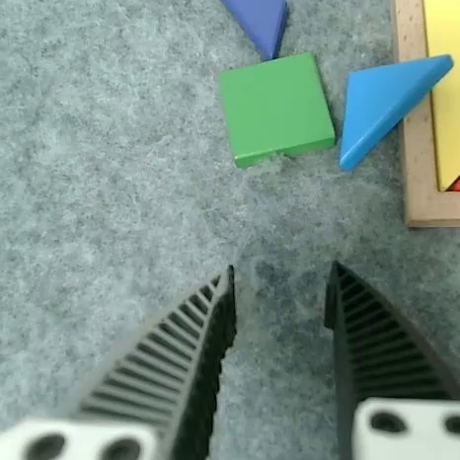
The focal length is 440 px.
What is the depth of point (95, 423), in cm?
7.4
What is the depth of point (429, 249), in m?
0.149
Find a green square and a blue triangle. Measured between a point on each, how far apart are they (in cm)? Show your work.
Green square: at (274, 107), depth ≈ 15.4 cm
Blue triangle: at (382, 100), depth ≈ 14.8 cm
Offset in the image plane ≈ 3.6 cm
Depth offset = 15.4 - 14.8 = 0.6 cm
Total distance = √(offset in the image plane² + depth offset²) = √(3.6² + 0.6²) = 3.6 cm
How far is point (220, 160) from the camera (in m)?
0.163
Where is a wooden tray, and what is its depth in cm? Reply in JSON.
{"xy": [419, 173], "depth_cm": 14.6}
